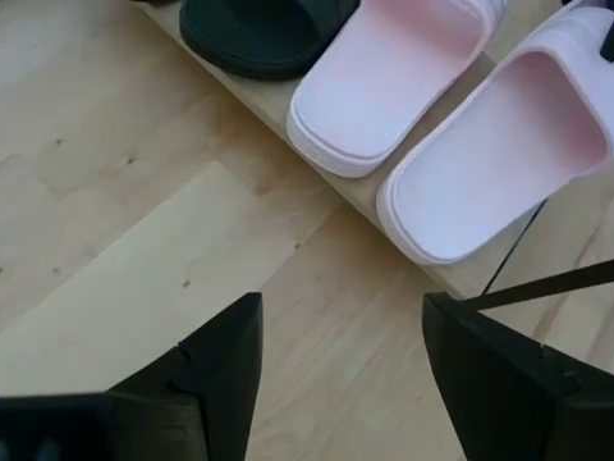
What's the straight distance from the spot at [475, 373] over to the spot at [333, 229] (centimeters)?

25.3 cm

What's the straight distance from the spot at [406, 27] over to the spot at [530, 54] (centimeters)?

9.3 cm

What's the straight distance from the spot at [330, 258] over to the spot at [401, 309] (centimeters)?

6.8 cm

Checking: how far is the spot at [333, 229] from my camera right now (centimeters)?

33.1 cm

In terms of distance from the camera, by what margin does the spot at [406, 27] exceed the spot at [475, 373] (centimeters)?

24.3 cm

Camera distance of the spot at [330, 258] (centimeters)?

32.3 cm

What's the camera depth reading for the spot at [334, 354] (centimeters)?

30.0 cm

